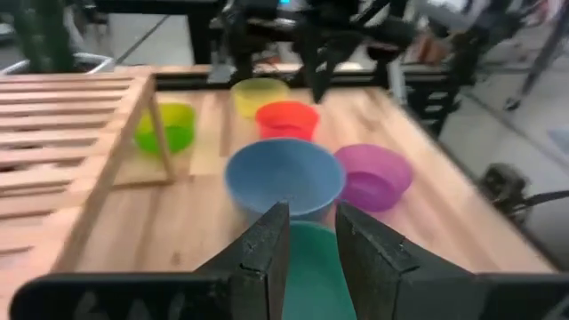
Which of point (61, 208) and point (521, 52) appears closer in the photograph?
point (61, 208)

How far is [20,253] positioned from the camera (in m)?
0.147

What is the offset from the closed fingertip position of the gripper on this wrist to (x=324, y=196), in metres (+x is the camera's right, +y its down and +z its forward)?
(0.040, 0.025, 0.274)

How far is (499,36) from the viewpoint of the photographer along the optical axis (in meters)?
0.690

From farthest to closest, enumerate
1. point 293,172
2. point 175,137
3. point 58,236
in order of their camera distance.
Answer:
1. point 175,137
2. point 293,172
3. point 58,236

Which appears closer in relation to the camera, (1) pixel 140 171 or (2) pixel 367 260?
(2) pixel 367 260

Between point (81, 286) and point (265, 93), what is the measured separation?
64.6 centimetres

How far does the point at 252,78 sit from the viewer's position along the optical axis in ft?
2.357

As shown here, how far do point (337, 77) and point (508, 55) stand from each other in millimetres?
2945

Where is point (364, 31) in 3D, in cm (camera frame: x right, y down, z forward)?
(8.3, -13.9, 30.4)

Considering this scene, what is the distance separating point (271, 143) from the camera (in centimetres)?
41.6

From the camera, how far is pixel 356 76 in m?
0.774

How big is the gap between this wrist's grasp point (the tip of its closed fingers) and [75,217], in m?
0.147

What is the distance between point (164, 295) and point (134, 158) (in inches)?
19.99

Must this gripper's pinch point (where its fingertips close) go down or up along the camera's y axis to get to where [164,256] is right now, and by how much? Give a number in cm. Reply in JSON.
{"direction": "down", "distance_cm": 9.1}

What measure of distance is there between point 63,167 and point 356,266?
0.732 ft

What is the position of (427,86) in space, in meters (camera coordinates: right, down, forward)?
(0.378, -0.206, 0.773)

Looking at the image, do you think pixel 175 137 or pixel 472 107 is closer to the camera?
pixel 175 137

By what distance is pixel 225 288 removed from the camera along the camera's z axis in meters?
0.035

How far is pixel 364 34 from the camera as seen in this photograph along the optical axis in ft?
0.997

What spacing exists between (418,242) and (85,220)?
0.354 m

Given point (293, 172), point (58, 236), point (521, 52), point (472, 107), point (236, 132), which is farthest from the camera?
point (521, 52)

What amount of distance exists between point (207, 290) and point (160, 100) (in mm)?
697

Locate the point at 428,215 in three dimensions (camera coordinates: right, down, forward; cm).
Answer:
(20.0, 7.4, 40.3)

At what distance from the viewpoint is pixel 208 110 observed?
2.048 feet

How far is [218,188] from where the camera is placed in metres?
0.432

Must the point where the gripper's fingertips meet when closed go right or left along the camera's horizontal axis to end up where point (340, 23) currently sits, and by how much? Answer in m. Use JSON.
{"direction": "right", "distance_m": 0.045}
